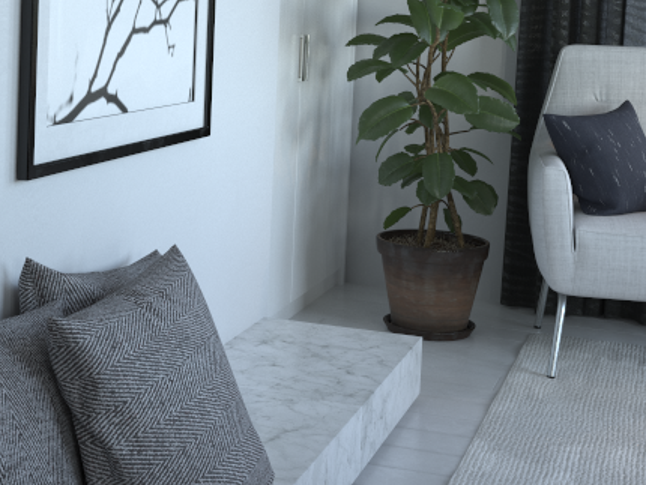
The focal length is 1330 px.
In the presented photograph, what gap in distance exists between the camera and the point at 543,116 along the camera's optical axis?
141 inches

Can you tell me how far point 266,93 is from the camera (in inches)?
123

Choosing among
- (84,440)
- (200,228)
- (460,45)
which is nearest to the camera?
(84,440)

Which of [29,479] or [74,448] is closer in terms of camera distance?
[29,479]

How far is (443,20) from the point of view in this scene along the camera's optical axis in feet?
11.0

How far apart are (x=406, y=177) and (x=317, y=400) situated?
1307 millimetres

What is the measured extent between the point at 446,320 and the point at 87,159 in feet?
5.87

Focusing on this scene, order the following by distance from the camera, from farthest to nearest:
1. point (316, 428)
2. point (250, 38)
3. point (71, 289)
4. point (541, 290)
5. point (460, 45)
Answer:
point (460, 45) > point (541, 290) > point (250, 38) > point (316, 428) > point (71, 289)

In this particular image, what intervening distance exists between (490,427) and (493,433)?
1.6 inches

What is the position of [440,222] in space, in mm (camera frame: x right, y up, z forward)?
(374, 66, 4327)

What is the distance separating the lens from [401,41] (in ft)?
11.9

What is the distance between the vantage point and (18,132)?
1.95 metres

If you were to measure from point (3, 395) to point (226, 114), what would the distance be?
129 centimetres

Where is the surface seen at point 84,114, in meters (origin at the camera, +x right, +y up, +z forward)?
(-0.39, 0.21, 2.13)

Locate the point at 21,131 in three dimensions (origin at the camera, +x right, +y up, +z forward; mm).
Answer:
(-448, 163, 1949)

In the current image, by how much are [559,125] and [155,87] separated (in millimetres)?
1470

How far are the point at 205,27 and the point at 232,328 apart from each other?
74 centimetres

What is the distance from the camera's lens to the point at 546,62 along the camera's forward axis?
4065 millimetres

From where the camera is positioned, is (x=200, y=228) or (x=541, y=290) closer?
(x=200, y=228)

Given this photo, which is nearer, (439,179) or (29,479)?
(29,479)

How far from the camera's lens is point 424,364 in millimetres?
3518

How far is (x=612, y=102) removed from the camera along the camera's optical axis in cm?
382

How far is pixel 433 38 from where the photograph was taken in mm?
3452
